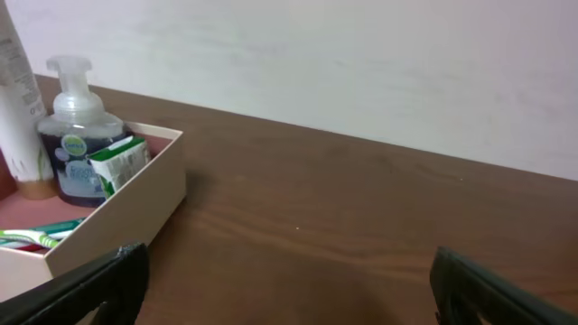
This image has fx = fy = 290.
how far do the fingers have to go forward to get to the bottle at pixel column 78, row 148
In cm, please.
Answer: 19.5
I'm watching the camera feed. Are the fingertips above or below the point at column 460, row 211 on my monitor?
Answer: below
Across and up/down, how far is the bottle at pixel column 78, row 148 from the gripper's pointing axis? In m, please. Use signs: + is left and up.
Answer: 0.209, -0.038
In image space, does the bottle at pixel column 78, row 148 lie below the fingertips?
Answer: no
